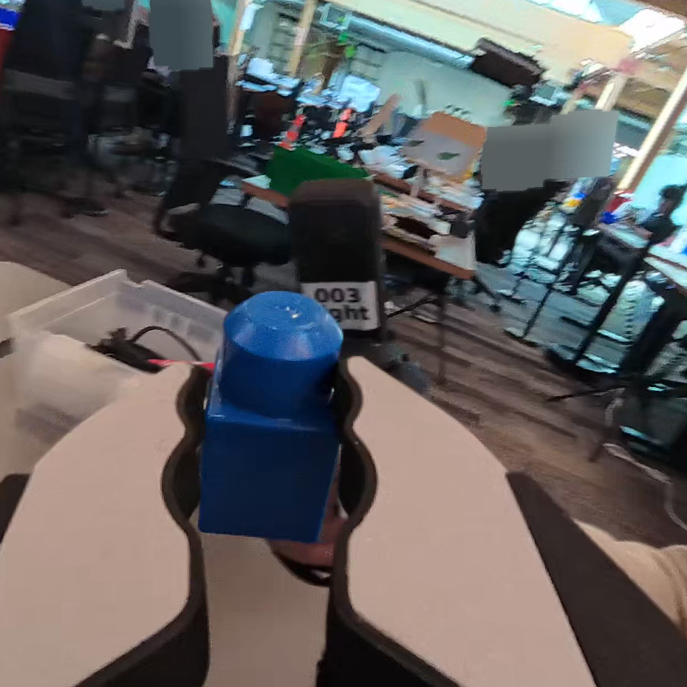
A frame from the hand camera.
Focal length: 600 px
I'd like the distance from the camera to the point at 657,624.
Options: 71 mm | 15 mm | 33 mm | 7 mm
71 mm
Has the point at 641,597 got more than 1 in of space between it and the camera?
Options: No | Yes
Yes
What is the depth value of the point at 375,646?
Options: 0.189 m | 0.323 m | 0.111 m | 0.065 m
0.065 m
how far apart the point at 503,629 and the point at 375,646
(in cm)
1.5 cm
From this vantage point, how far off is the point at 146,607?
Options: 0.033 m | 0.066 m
0.066 m
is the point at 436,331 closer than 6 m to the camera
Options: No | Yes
Yes
